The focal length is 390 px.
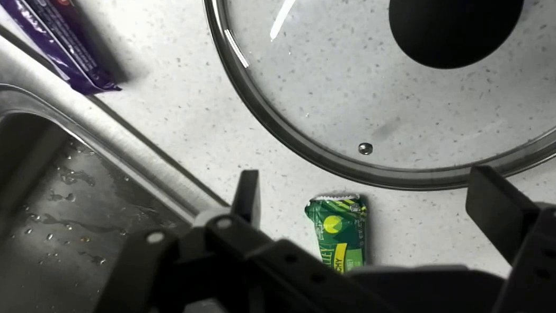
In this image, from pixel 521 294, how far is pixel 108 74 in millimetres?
275

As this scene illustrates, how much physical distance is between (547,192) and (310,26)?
21.4 centimetres

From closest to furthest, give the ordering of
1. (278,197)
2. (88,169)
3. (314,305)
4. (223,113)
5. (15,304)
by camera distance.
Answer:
(314,305)
(223,113)
(278,197)
(88,169)
(15,304)

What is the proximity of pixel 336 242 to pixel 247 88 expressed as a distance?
0.14 metres

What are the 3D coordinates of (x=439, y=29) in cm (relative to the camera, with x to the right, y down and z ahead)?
(7.5, -5.9, 17.6)

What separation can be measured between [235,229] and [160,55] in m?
0.21

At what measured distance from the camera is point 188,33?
268 millimetres

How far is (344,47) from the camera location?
25.3 centimetres

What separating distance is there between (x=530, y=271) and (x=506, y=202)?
0.05 metres

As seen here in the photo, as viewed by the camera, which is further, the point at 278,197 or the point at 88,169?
the point at 88,169

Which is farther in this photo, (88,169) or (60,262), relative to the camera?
(60,262)

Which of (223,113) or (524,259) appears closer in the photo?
(524,259)

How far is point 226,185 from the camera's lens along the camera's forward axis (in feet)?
1.09

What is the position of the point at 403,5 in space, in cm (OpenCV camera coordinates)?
(5.8, -7.0, 17.4)

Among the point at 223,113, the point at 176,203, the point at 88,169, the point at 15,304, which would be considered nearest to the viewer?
the point at 223,113

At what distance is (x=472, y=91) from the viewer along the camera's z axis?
25.4cm

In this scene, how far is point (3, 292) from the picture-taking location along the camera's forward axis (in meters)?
0.58

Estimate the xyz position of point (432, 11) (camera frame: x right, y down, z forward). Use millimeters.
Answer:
(71, -66, 172)

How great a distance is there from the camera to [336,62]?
260mm

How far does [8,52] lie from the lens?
0.978 feet

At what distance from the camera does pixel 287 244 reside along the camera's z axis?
97 millimetres

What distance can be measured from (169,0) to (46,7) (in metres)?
0.08

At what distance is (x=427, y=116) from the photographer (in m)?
0.27
